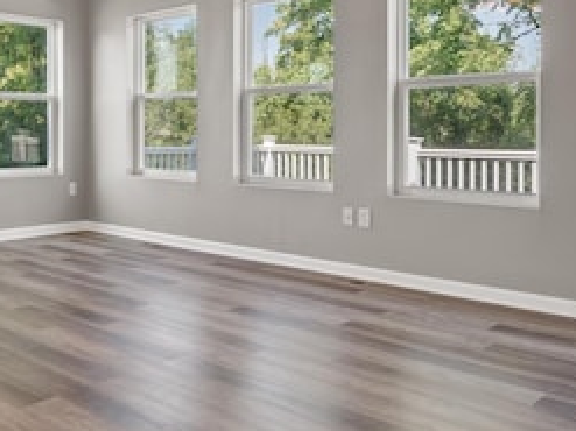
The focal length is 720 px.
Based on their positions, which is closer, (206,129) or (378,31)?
(378,31)

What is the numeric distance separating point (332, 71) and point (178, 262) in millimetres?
1815

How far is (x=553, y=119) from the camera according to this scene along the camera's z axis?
440 cm

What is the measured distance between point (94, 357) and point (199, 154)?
3.03 metres

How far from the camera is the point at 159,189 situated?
248 inches

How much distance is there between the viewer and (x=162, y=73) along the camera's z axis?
20.8 feet

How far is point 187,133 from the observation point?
617 centimetres

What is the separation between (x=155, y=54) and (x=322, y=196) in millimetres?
2220

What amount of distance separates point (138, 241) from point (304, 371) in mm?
3453

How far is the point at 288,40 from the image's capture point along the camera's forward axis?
18.0 ft

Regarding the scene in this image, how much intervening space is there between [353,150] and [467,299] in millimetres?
1187

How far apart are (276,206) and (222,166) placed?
0.62 metres

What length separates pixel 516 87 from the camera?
181 inches

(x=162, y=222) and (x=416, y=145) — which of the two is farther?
(x=162, y=222)

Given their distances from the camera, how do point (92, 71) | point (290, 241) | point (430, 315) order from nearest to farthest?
point (430, 315) → point (290, 241) → point (92, 71)

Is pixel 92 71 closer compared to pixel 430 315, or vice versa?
pixel 430 315

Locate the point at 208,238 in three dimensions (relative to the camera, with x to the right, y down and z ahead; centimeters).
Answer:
(-67, 18, 600)

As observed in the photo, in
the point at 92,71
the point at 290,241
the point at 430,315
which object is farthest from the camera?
the point at 92,71

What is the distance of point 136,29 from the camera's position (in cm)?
640

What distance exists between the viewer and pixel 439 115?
4880 millimetres

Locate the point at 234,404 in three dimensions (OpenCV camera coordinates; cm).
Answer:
(-22, 70, 281)

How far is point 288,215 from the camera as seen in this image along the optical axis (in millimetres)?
5498

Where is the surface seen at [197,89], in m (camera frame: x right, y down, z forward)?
(-0.77, -1.07, 5.99)
